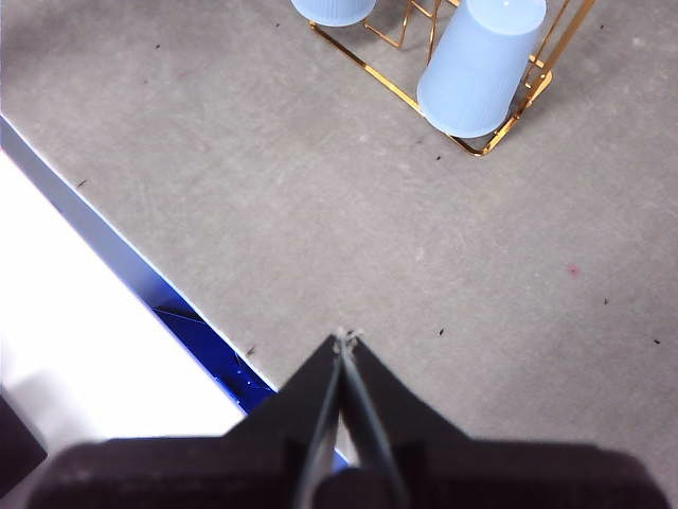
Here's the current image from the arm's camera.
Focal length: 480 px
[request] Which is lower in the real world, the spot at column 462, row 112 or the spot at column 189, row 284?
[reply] the spot at column 189, row 284
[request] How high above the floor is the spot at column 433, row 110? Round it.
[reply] 2 inches
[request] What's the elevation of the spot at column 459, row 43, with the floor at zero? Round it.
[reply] 5 inches
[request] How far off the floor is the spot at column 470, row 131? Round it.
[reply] 2 inches
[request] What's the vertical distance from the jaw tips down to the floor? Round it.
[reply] 11 inches
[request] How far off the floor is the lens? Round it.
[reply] 16 inches
